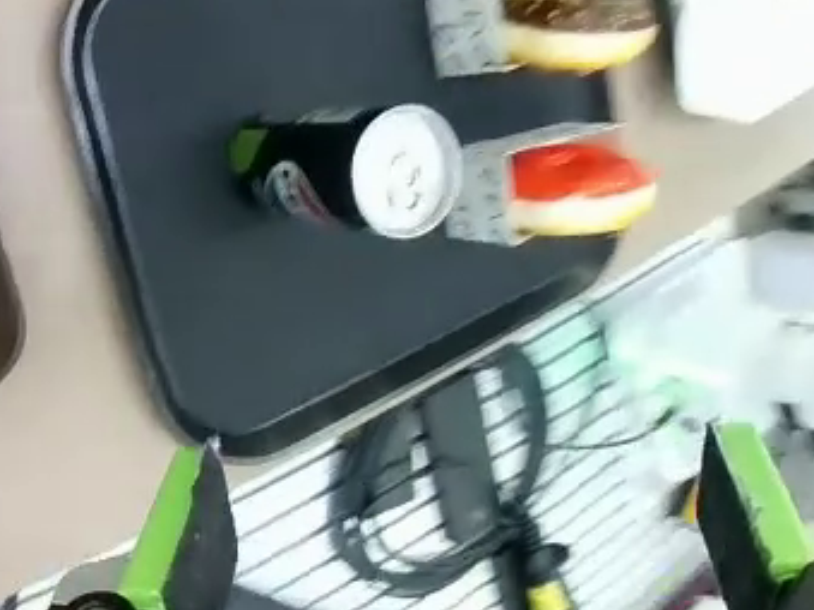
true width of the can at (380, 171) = 4 centimeters
